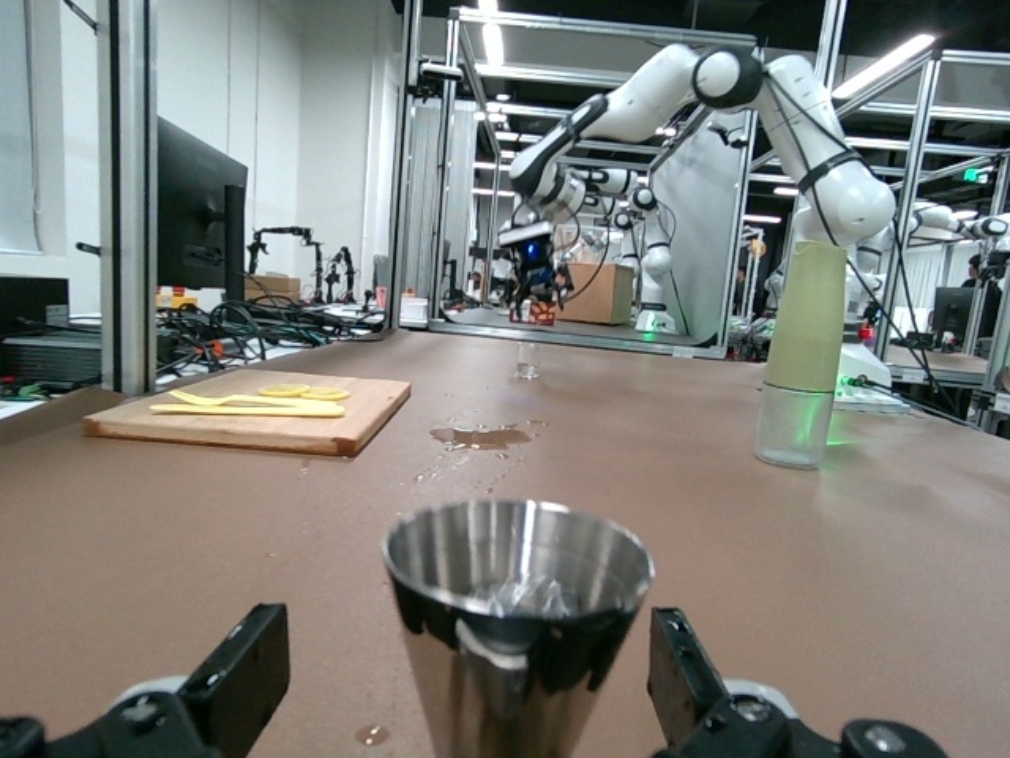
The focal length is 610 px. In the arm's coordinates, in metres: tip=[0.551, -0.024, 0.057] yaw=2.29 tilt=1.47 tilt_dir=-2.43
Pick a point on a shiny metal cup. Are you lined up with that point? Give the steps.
Shiny metal cup: pixel (521, 592)
Where the gripper would land if it went straight down: (472, 616)
Gap right in the image ~ 0.012 m
Gap up in the image ~ -0.003 m
Image right, in the arm's axes = (cos(yaw), sin(yaw)) = (cos(2.29), sin(2.29)) = (-0.659, 0.752)
Image up, in the arm's axes = (-sin(yaw), cos(yaw)) = (-0.752, -0.659)
Move = gap right * image right + gap up * image up = 0.012 * (-0.659, 0.752) + (-0.003) * (-0.752, -0.659) = (-0.006, 0.011) m
New position = tip + move = (0.551, -0.024) + (-0.006, 0.011) = (0.545, -0.013) m
Length of the move = sqrt((-0.006)**2 + 0.011**2) = 0.013 m
Lined up (within 0.02 m)? 0.013 < 0.02, so yes
